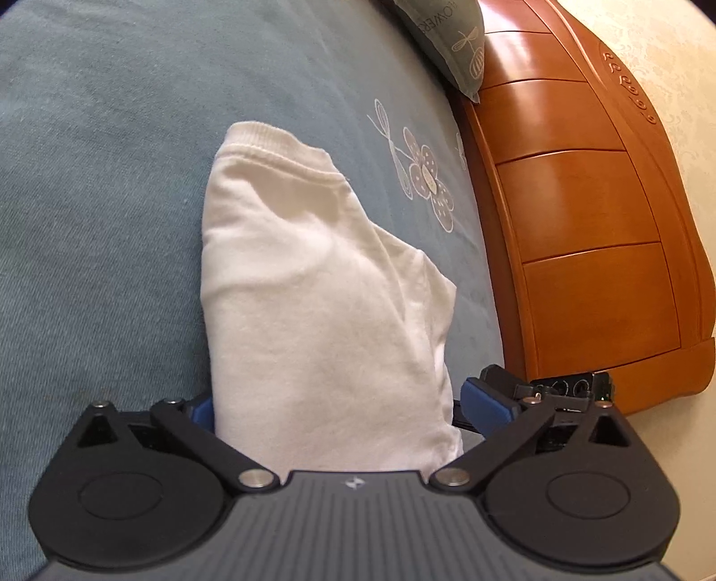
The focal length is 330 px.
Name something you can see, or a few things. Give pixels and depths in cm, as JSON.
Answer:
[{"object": "white T-shirt", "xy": [313, 285], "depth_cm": 13.8}, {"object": "orange wooden headboard", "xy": [581, 233], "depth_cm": 61.1}, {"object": "blue bedspread", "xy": [98, 188], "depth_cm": 9.6}, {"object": "grey-green pillow", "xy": [447, 40], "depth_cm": 57.7}]

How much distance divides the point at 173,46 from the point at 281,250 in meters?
0.142

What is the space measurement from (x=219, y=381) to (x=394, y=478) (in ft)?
0.237

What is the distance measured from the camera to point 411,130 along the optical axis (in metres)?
0.434

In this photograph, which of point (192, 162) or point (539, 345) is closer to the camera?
point (192, 162)

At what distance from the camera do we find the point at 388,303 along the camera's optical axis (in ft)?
0.616

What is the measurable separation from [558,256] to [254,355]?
0.715 metres

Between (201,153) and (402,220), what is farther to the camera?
(402,220)

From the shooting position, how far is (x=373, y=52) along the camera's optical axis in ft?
1.250

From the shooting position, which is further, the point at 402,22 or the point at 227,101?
the point at 402,22

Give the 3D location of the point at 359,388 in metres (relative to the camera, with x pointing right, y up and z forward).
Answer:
(0.002, -0.042, 0.157)

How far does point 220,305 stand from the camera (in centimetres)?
11.5

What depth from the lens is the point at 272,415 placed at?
113mm

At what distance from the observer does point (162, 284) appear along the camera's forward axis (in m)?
0.118

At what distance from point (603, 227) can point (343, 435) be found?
0.760m

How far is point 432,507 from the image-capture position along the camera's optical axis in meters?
0.053

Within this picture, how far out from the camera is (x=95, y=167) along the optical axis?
0.095m

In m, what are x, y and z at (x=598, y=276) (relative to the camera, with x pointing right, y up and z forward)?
(0.530, 0.056, 0.585)
